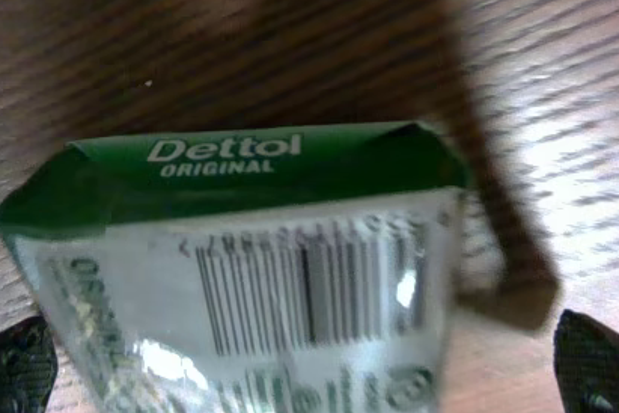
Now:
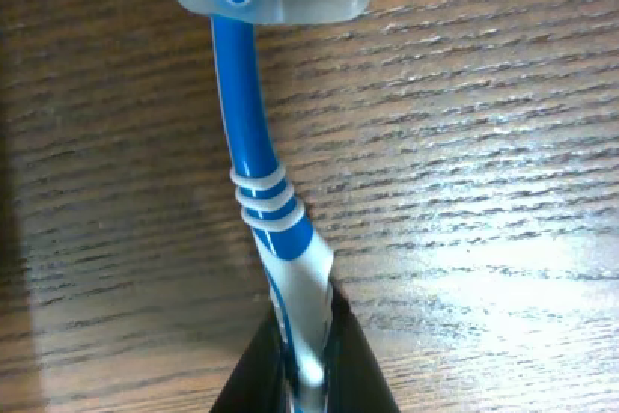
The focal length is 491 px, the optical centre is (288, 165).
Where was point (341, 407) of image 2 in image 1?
on the gripper
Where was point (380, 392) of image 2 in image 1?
on the gripper
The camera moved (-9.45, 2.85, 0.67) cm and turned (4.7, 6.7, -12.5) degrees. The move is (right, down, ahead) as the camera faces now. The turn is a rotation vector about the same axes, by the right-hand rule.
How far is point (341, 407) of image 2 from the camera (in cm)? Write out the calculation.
Match in image 1: it moves with the camera, so can't triangulate
Estimated depth ≈ 6.4 cm
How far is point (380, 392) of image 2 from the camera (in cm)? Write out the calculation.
Match in image 1: it moves with the camera, so can't triangulate
Estimated depth ≈ 6.5 cm
